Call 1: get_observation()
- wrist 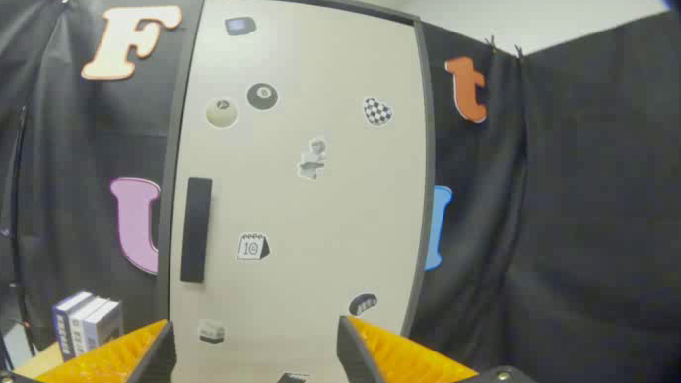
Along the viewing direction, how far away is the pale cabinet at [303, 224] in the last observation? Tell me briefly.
I'd say 43.9 cm.
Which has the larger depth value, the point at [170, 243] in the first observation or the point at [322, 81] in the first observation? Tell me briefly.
The point at [322, 81] in the first observation is deeper.
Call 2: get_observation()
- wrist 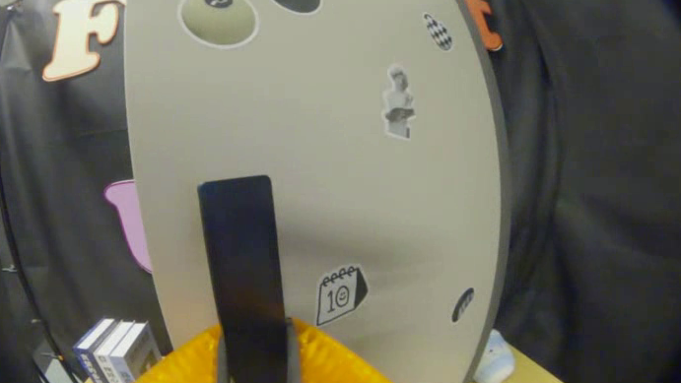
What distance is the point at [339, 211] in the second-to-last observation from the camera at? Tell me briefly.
45.4 cm or so.
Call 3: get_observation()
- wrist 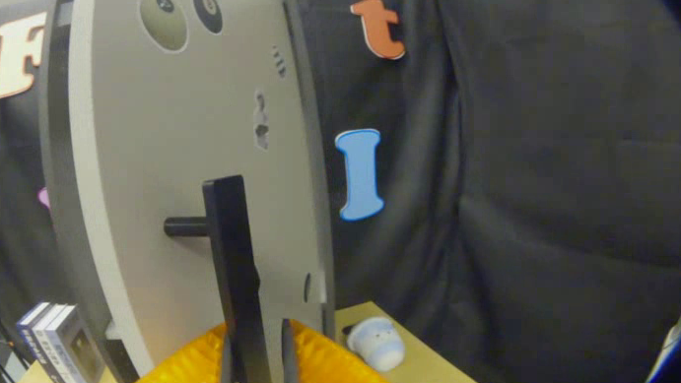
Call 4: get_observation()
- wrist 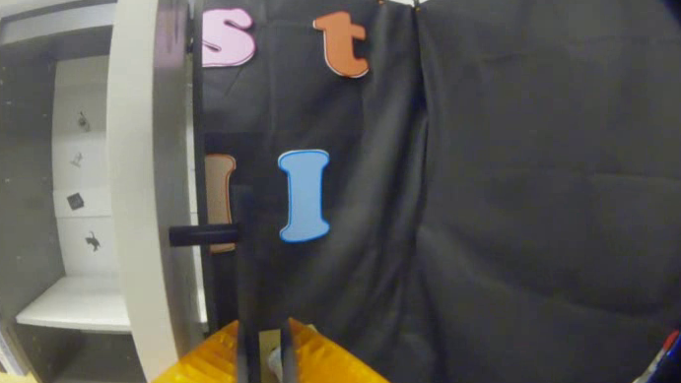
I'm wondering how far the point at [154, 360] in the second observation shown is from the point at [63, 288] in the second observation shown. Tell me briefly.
roughly 36.5 cm
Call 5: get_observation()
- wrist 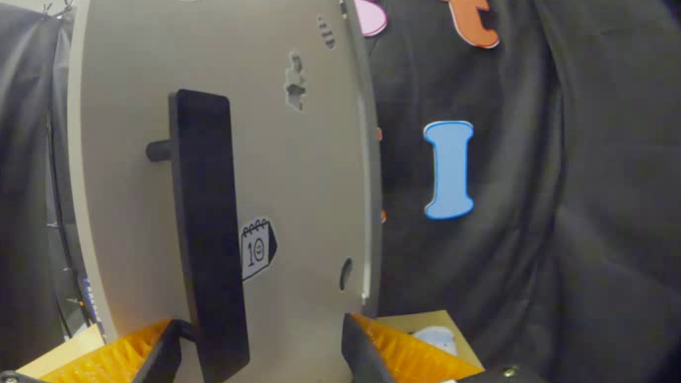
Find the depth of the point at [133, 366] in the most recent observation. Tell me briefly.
It's 8.3 cm away.
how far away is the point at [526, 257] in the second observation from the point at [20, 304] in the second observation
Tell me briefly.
Straight line: 169.4 cm.
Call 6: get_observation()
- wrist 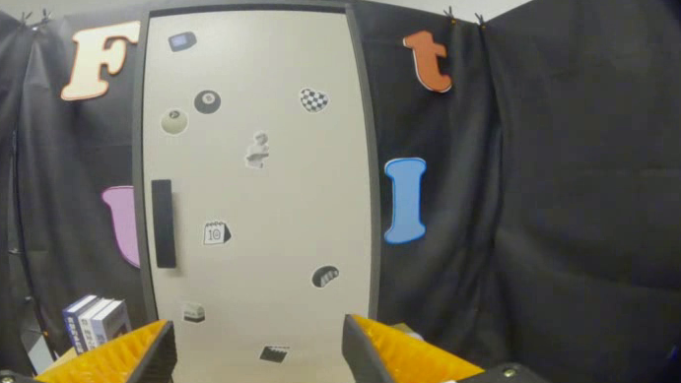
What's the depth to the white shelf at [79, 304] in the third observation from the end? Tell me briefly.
Its depth is about 42.4 cm.
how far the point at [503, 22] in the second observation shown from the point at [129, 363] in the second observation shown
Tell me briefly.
Estimated: 154.4 cm.
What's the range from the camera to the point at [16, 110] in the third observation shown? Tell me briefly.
The camera is 54.7 cm from the point at [16, 110] in the third observation shown.
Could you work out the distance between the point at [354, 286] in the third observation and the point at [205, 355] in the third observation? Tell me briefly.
Best guess: 111.0 cm.
